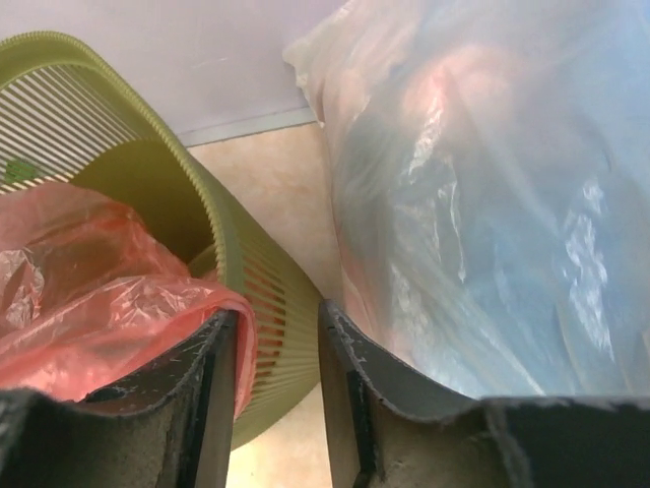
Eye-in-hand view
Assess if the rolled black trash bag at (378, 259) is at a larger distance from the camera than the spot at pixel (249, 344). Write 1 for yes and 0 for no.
I can't spot any rolled black trash bag.

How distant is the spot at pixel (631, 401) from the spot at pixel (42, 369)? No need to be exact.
179 mm.

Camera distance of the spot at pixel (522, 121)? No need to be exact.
192 mm.

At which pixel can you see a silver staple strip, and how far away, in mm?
There isn't a silver staple strip in this view.

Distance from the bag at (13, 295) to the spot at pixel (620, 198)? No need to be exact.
267 mm.

